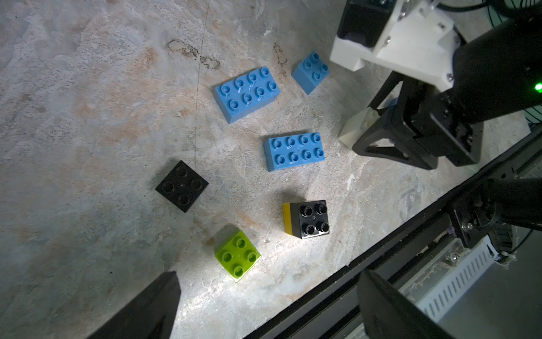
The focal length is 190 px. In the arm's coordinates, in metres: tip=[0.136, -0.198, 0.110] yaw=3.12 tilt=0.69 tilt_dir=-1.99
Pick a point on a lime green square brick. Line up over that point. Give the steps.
Lime green square brick: pixel (237, 257)
Spot straight below the gripper: (240, 246)
Offset right in the image ≈ -0.001 m
Offset up in the image ≈ -0.009 m
Image right, in the arm's axes = (cos(yaw), sin(yaw)) = (cos(3.12), sin(3.12)) = (-1.000, 0.022)
Image up, in the arm's axes = (-sin(yaw), cos(yaw)) = (-0.022, -1.000)
Move = offset right × image right + offset up × image up = -0.001 × (-1.000, 0.022) + (-0.009) × (-0.022, -1.000) = (0.001, 0.009) m
Goal = tip + move = (0.136, -0.198) + (0.001, 0.009) = (0.137, -0.189) m
Length of the move = √(0.001² + 0.009²) = 0.009 m
Lined up before the move (within 0.02 m)? 0.009 < 0.02, so yes
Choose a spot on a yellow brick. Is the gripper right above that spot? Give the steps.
Yellow brick: pixel (288, 219)
Spot straight below the gripper: (240, 246)
Offset right in the image ≈ 0.053 m
Offset up in the image ≈ 0.021 m
Image right, in the arm's axes = (cos(yaw), sin(yaw)) = (cos(3.12), sin(3.12)) = (-1.000, 0.022)
Image up, in the arm's axes = (-sin(yaw), cos(yaw)) = (-0.022, -1.000)
Move = offset right × image right + offset up × image up = 0.053 × (-1.000, 0.022) + 0.021 × (-0.022, -1.000) = (-0.053, -0.020) m
Goal = tip + move = (0.136, -0.198) + (-0.053, -0.020) = (0.083, -0.218) m
Length of the move = √((-0.053)² + (-0.020)²) = 0.057 m
Lined up (within 0.02 m)? 0.057 ≥ 0.02, so no
